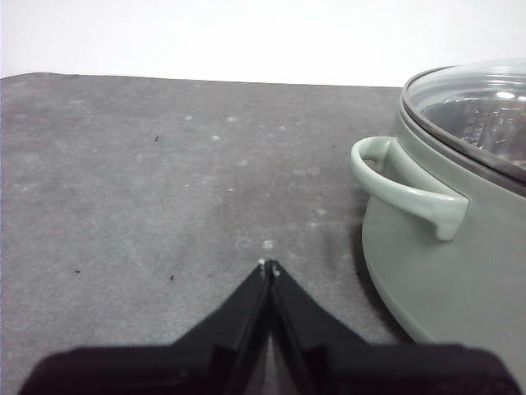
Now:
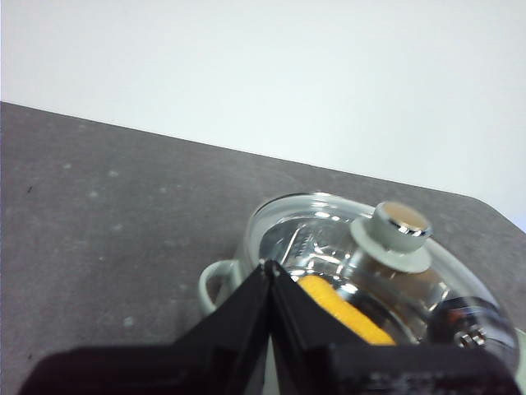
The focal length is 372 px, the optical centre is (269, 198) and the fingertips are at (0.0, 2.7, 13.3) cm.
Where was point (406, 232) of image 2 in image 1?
out of view
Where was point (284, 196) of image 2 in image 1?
[436, 70]
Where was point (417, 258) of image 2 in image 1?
out of view
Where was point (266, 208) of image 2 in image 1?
[420, 85]
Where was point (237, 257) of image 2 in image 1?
[396, 133]
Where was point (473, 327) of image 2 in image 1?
out of view
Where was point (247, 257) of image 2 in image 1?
[411, 130]
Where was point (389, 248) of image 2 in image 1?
out of view
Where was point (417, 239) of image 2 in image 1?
out of view
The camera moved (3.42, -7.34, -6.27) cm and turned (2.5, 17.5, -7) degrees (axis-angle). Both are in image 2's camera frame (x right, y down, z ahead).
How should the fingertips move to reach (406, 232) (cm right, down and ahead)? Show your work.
Same point in image 1: out of view, so can't triangulate
Estimated depth ≈ 28.4 cm
Right of the camera = (x - centre x) * depth / focal length = (406 - 269) * 28.4 / 372 = 10.5 cm
Down from the camera = (y - centre y) * depth / focal length = (232 - 198) * 28.4 / 372 = 2.6 cm
From the fingertips = (right, down, depth) - fingertips = (10.5, 2.6, 28.4) - (0.0, 2.7, 13.3) = (10.5, -0.1, 15.1) cm
If I closed now, would that point be between the fingertips? no
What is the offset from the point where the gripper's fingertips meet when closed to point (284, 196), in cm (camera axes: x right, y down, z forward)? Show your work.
Same point in image 1: (436, 70)
Lens distortion: small
Corrected for the turn = (436, 70) rotated by (-2.5, -17.5, 7) degrees = (323, 111)
Shift in y = 111 - 196 = -85 px
Pixels from centre = 111 - 198 = -87 px
Depth = (focal length * move down - pixels from centre * move ahead) / shift = (372 * (-7.34) - (-87) * (-6.27)) / (-85) = (-2730.48 - 545.49) / (-85) = -3275.97 / (-85) = 38.5 cm
Right of the camera = (x - centre x) * depth / focal length = (284 - 269) * 38.5 / 372 = 1.6 cm
Down from the camera = (y - centre y) * depth / focal length = (196 - 198) * 38.5 / 372 = -0.2 cm
From the fingertips = (right, down, depth) - fingertips = (1.6, -0.2, 38.5) - (0.0, 2.7, 13.3) = (1.6, -2.9, 25.2) cm
If I closed now, would that point be between the fingertips? no
